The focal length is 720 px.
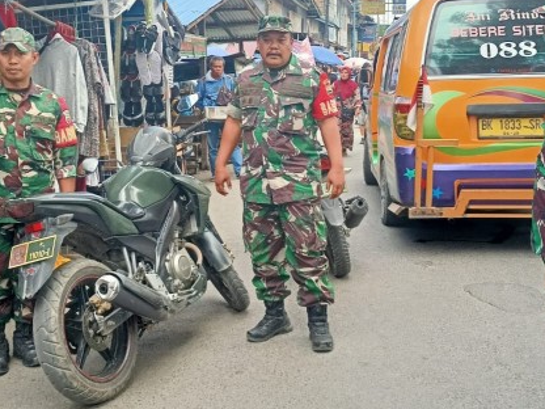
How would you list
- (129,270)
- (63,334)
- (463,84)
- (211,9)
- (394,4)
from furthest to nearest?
(394,4)
(211,9)
(463,84)
(129,270)
(63,334)

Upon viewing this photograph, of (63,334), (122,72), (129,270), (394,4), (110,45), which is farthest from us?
(394,4)

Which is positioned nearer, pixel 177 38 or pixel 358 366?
pixel 358 366

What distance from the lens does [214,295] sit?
17.6 feet

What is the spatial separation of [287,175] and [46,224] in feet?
4.38

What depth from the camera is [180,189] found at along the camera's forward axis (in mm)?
4385

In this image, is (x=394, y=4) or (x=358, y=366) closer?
(x=358, y=366)

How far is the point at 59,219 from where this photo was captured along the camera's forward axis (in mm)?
3553

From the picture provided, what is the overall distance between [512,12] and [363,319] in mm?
2835

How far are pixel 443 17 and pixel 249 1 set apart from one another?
410 inches

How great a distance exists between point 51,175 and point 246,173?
1114mm

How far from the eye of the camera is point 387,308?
4868 mm

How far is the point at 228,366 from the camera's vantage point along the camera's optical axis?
397 centimetres

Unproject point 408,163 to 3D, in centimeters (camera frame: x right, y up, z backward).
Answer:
(107, 33, -571)

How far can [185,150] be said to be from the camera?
407 inches

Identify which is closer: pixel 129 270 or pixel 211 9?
pixel 129 270

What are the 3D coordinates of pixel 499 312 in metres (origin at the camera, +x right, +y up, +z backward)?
(1.44, -0.68, -4.71)

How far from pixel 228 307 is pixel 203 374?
116cm

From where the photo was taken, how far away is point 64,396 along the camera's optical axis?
3.46 metres

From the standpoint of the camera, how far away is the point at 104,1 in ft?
21.8

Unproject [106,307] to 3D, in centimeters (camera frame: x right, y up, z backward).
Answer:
(-80, -49, -350)

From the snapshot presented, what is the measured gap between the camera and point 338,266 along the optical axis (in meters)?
5.57

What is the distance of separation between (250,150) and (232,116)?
12.3 inches
